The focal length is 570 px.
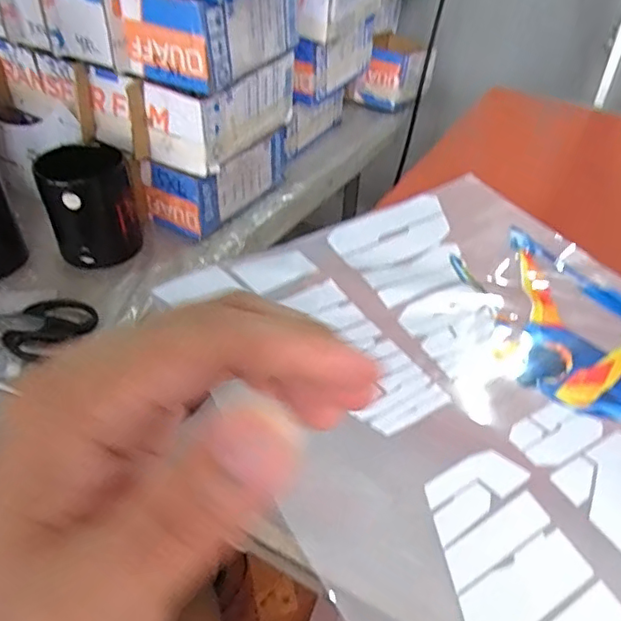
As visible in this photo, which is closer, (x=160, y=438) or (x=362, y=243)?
(x=160, y=438)

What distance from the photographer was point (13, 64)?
0.629 m

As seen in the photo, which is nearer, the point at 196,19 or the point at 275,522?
the point at 275,522

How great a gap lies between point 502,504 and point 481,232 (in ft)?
0.693

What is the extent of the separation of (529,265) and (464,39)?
2.280ft

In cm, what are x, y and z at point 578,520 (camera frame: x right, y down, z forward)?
(12.0, 9.4, 24.9)

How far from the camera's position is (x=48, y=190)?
1.777 ft

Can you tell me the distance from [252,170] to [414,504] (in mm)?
473

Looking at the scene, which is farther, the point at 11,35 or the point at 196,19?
the point at 11,35

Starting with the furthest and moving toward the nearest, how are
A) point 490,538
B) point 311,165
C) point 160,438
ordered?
1. point 311,165
2. point 490,538
3. point 160,438

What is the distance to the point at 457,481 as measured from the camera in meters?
0.267

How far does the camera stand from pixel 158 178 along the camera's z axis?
60.5cm

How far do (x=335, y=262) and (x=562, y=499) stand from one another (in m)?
0.197

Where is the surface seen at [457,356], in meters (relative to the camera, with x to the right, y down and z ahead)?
(0.083, 0.026, 0.317)

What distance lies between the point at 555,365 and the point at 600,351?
0.032 meters

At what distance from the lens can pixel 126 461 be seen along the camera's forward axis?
0.133 m

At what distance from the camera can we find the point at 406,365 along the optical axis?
0.310m

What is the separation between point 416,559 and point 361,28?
679 millimetres

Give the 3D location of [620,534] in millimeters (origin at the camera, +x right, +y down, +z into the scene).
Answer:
(136, 99, 244)

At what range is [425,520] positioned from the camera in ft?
0.841

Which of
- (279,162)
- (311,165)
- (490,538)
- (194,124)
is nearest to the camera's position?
(490,538)

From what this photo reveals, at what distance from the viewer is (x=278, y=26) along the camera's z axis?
1.852 feet

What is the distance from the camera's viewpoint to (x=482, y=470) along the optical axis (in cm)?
26.8
